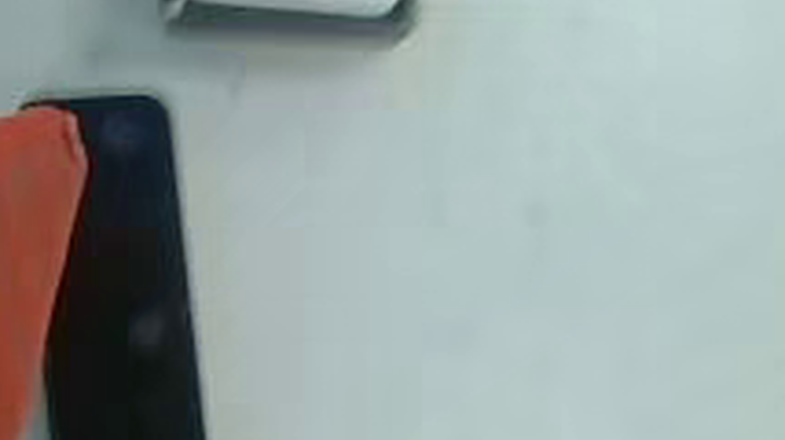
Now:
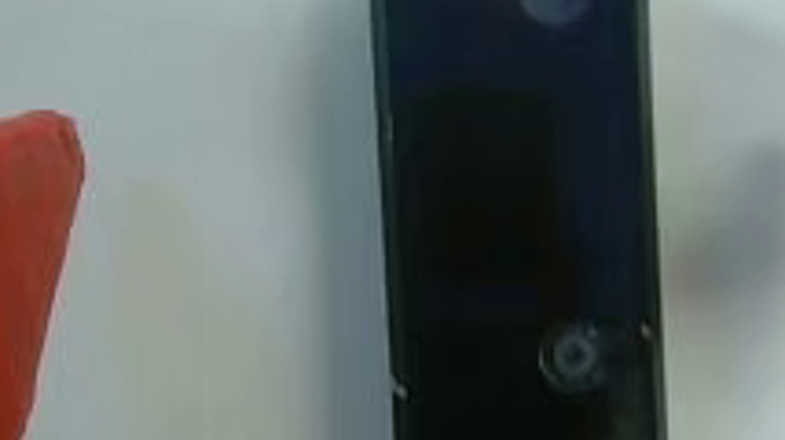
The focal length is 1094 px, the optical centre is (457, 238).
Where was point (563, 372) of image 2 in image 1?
[138, 342]
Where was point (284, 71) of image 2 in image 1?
out of view
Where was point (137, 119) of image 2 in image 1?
out of view
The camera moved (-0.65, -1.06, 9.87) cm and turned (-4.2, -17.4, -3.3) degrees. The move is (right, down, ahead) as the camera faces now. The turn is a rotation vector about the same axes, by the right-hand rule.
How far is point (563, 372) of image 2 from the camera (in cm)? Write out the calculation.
Match in image 1: (138, 342)
Lens distortion: small
Without the rotation = (138, 342) rotated by (4.2, 17.4, 3.3) degrees = (476, 250)
Parallax in y = 250 - 372 = -122 px
Pixels from centre = 250 - 238 = 12 px
Depth = (focal length * move down - pixels from centre * move ahead) / parallax = (1094 * (-1.06) - 12 * 9.87) / (-122) = (-1159.64 - 118.44) / (-122) = -1278.08 / (-122) = 10.5 cm
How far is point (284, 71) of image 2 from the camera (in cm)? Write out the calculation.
Match in image 1: out of view, so can't triangulate
Depth: about 12.1 cm
